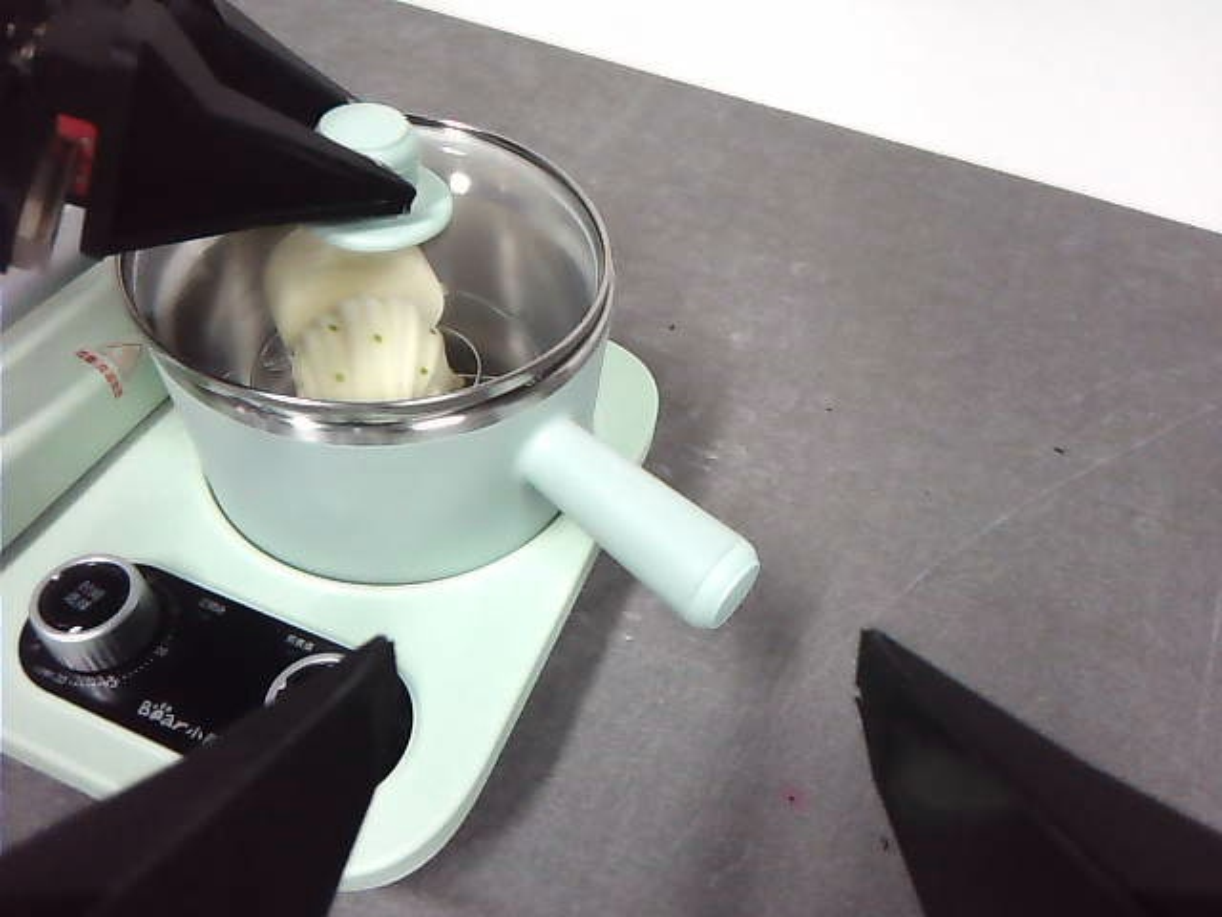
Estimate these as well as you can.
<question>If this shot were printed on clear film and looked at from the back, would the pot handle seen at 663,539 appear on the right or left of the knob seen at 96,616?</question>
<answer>left</answer>
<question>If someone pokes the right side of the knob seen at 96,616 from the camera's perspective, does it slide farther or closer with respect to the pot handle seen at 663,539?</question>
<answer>farther</answer>
